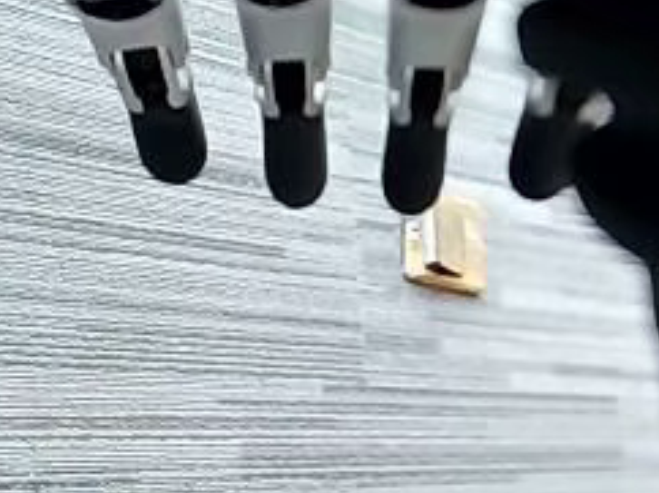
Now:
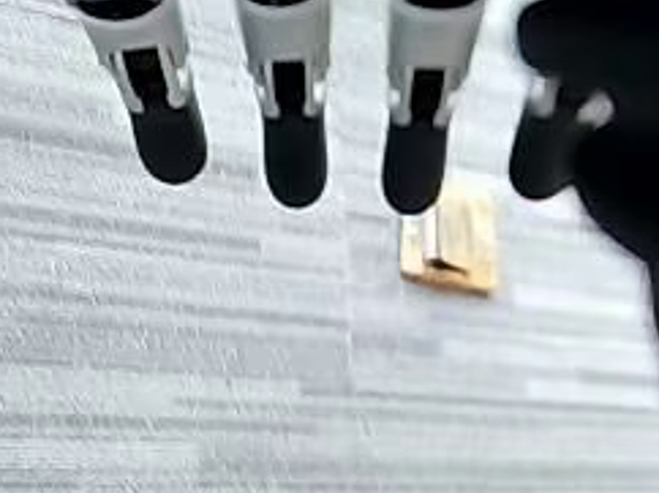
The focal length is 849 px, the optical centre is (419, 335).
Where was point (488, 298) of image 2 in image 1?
[478, 299]
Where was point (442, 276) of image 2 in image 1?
[439, 279]
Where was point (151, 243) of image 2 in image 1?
[194, 253]
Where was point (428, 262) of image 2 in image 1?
[428, 266]
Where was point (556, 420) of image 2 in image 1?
[536, 408]
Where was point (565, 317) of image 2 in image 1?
[542, 314]
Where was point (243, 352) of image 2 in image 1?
[276, 354]
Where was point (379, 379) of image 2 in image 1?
[391, 376]
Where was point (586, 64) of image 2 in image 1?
on the gripper
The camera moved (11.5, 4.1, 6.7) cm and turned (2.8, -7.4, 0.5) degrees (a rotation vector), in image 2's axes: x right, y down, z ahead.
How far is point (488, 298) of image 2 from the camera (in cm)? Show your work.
Match in image 1: (478, 299)
Lens distortion: small
Corrected for the turn = (478, 299) rotated by (-2.8, 7.4, -0.5) degrees = (590, 339)
Shift in x = 590 − 488 = 102 px
Pixels from centre = 590 − 419 = 171 px
Depth = (focal length × move right − pixels from centre × move ahead) ÷ shift = (849 × 11.5 − 171 × 6.7) ÷ 102 = (9763.5 − 1145.7) ÷ 102 = 8617.8 ÷ 102 = 84.5 cm
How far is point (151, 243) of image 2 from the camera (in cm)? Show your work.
Match in image 1: (194, 253)
Lens distortion: small
Corrected for the turn = (194, 253) rotated by (-2.8, 7.4, -0.5) degrees = (308, 298)
Shift in x = 308 − 151 = 157 px
Pixels from centre = 308 − 419 = -111 px
Depth = (focal length × move right − pixels from centre × move ahead) ÷ shift = (849 × 11.5 − (-111) × 6.7) ÷ 157 = (9763.5 − (-743.7)) ÷ 157 = 10507.2 ÷ 157 = 66.9 cm
